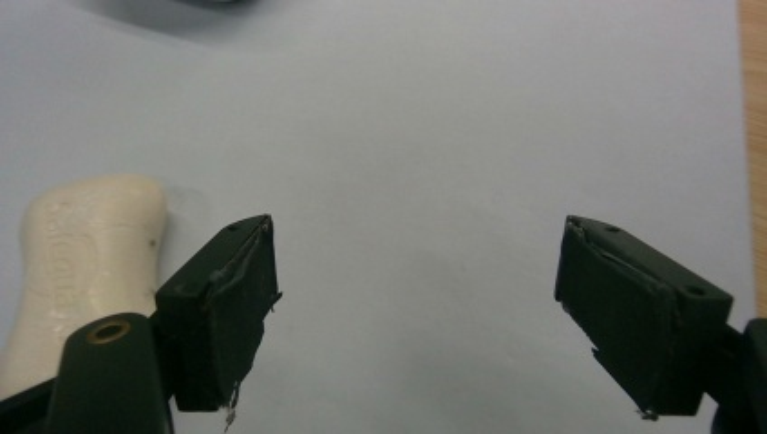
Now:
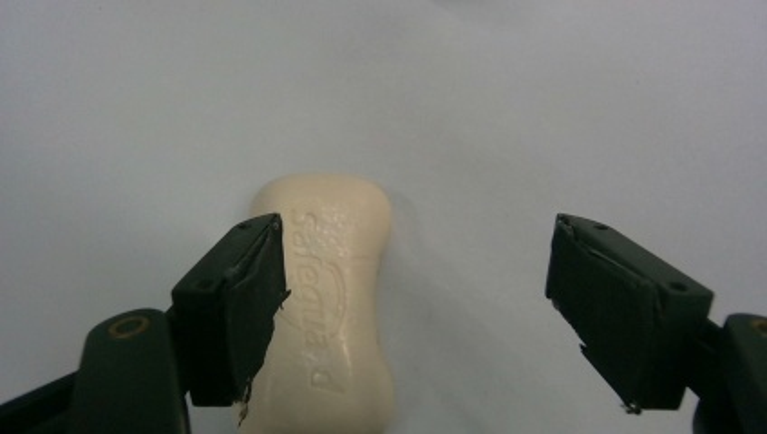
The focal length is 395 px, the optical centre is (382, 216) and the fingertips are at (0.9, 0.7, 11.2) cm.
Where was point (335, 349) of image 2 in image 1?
[85, 304]
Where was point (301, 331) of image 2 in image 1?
[50, 297]
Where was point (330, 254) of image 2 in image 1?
[81, 227]
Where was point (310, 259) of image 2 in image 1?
[62, 237]
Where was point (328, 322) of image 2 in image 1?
[78, 283]
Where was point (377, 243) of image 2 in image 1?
[139, 214]
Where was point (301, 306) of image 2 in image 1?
[52, 276]
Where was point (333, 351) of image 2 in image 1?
[83, 306]
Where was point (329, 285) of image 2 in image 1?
[81, 253]
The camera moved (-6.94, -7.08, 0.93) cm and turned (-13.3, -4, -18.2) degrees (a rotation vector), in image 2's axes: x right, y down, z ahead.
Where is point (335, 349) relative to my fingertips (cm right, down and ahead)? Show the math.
In image 1: (85, 304)
Lens distortion: small
Without the rotation = (85, 304) rotated by (13.3, 4, 18.2) degrees = (127, 123)
Shift in y = 123 − 349 = -226 px
Pixels from centre = 123 − 216 = -93 px
Depth = (focal length × move down − pixels from centre × move ahead) / shift = (395 × (-7.08) − (-93) × 0.93) / (-226) = (-2796.6 − (-86.49)) / (-226) = -2710.11 / (-226) = 12.0 cm
Right of the camera = (x − centre x) × depth / focal length = (335 − 382) × 12.0 / 395 = -1.4 cm
Down from the camera = (y − centre y) × depth / focal length = (349 − 216) × 12.0 / 395 = 4.0 cm
From the fingertips = (right, down, depth) − fingertips = (-1.4, 4.0, 12.0) − (0.9, 0.7, 11.2) = (-2.3, 3.3, 0.8) cm
Between the fingers? no
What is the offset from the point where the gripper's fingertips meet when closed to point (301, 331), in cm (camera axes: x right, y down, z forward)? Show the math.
In image 1: (50, 297)
Lens distortion: small
Without the rotation = (50, 297) rotated by (13.3, 4, 18.2) degrees = (97, 106)
Shift in y = 106 − 331 = -225 px
Pixels from centre = 106 − 216 = -110 px
Depth = (focal length × move down − pixels from centre × move ahead) / shift = (395 × (-7.08) − (-110) × 0.93) / (-225) = (-2796.6 − (-102.3)) / (-225) = -2694.3 / (-225) = 12.0 cm
Right of the camera = (x − centre x) × depth / focal length = (301 − 382) × 12.0 / 395 = -2.5 cm
Down from the camera = (y − centre y) × depth / focal length = (331 − 216) × 12.0 / 395 = 3.5 cm
From the fingertips = (right, down, depth) − fingertips = (-2.5, 3.5, 12.0) − (0.9, 0.7, 11.2) = (-3.4, 2.8, 0.8) cm
Between the fingers? no
